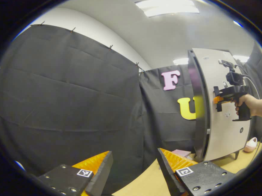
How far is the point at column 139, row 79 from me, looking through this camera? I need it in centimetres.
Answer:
Roughly 145.1 cm.
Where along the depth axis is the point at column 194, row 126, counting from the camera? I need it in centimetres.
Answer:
Roughly 83.9 cm.
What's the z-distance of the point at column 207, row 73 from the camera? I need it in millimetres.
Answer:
Estimated at 432 mm.
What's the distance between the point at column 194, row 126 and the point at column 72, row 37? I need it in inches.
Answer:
It's about 63.3 in.
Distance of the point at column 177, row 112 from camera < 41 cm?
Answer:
Nope
